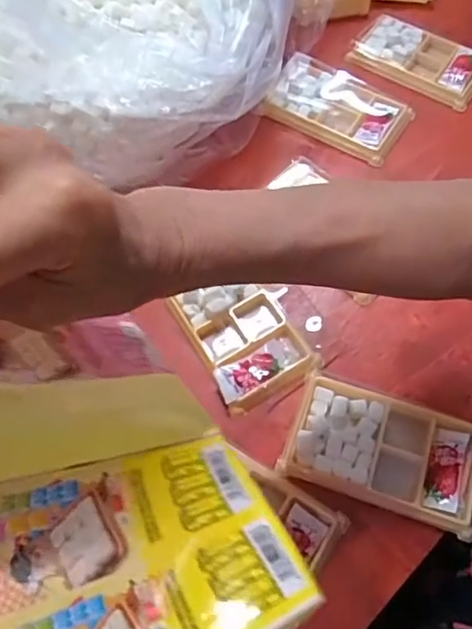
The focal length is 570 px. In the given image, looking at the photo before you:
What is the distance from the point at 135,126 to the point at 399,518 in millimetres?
349

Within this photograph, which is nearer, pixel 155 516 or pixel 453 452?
pixel 155 516

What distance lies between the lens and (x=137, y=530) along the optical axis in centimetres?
22.8

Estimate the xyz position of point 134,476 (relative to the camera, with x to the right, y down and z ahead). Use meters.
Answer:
(-0.041, 0.065, 0.239)

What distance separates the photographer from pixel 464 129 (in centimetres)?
53.6

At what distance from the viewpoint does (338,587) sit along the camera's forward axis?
378 mm

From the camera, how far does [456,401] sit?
41.8 cm

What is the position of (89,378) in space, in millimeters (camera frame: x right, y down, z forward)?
(-59, 26, 238)

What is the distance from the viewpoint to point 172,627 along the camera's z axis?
0.699 feet

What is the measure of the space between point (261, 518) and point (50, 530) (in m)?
0.09

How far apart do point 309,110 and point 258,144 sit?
5.9cm

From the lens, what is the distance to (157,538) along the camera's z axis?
0.23 m

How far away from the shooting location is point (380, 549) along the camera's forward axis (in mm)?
381

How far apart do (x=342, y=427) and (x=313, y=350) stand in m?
0.06

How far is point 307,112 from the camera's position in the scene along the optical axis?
1.752ft

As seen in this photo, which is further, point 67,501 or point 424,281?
point 424,281

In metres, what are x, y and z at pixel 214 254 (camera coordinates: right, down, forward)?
(-0.008, -0.024, 0.231)

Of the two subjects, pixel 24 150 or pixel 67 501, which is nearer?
pixel 24 150

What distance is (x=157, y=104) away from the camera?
439 mm

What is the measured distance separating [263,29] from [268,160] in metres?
0.11

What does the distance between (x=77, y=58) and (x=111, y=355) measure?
292 millimetres

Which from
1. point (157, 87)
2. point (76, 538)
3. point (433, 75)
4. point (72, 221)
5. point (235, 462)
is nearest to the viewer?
point (72, 221)

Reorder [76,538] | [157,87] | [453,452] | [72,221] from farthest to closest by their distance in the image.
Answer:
1. [157,87]
2. [453,452]
3. [76,538]
4. [72,221]
